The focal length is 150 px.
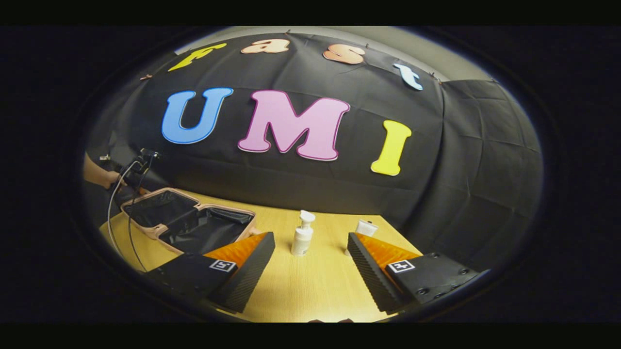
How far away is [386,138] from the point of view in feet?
1.825

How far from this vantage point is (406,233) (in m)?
0.772

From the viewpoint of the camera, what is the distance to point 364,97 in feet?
1.539

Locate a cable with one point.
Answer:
[108,217]

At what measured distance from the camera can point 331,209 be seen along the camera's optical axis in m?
0.700

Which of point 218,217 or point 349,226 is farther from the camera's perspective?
point 349,226

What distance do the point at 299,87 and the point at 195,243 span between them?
692 mm

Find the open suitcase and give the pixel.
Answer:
[187, 223]

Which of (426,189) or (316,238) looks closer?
(316,238)

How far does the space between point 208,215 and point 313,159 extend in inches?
18.93

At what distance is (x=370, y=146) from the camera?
22.30 inches

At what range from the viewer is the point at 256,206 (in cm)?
64.1

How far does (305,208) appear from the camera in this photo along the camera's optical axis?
2.246ft

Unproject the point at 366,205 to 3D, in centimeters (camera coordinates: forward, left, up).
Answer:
(71.1, -28.2, -11.0)

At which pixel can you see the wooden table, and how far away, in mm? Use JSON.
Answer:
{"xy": [310, 286], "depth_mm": 269}

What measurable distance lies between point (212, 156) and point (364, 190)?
0.708 metres

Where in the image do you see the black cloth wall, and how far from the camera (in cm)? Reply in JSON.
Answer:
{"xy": [301, 184], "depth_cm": 61.9}

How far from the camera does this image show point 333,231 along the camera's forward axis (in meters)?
0.551

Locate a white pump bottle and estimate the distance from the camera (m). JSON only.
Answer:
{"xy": [302, 237], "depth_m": 0.358}

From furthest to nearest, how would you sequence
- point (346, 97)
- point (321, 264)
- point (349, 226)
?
1. point (349, 226)
2. point (346, 97)
3. point (321, 264)

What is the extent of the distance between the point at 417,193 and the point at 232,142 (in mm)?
1015

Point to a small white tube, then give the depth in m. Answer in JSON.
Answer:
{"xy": [366, 227], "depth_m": 0.378}

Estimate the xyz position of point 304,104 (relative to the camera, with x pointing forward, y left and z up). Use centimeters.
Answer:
(46.4, 2.2, 34.3)
